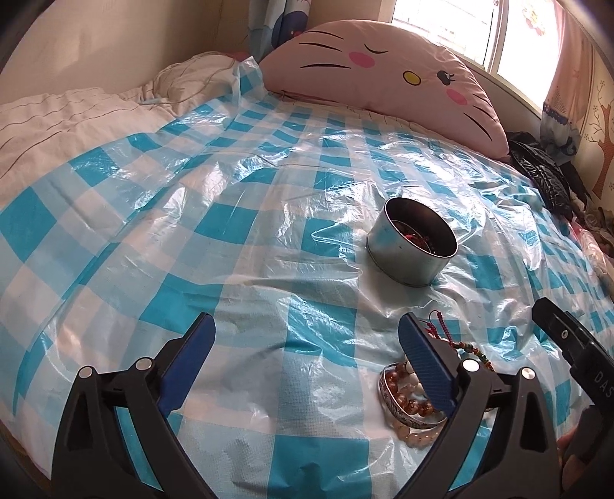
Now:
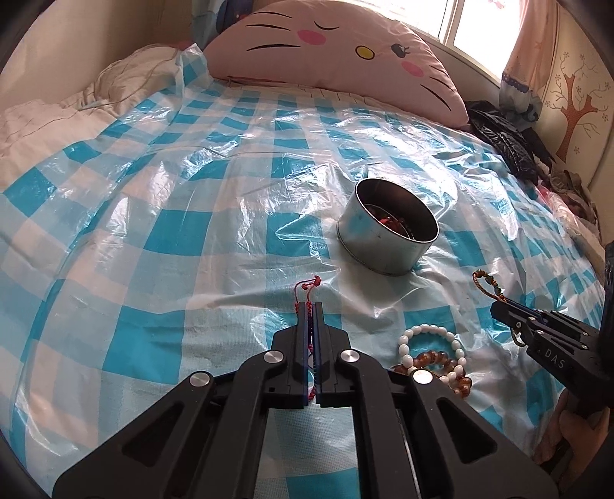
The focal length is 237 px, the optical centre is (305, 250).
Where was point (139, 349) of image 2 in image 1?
[176, 309]
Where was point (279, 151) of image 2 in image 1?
[323, 166]
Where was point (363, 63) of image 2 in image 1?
[409, 88]
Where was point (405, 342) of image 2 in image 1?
hidden
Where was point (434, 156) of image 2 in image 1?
[471, 184]
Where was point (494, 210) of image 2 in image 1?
[521, 240]
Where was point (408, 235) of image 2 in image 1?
[430, 250]
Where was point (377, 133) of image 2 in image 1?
[418, 158]
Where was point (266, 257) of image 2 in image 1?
[300, 253]
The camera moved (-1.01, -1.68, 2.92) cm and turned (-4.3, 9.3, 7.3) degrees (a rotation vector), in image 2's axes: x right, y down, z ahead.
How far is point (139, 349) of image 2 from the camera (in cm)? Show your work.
In image 1: (176, 309)
Lens distortion: too large to triangulate
Estimated depth ~ 11.7 cm
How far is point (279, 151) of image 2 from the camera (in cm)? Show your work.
In image 1: (323, 166)
Lens distortion: too large to triangulate
Estimated depth ~ 32.0 cm
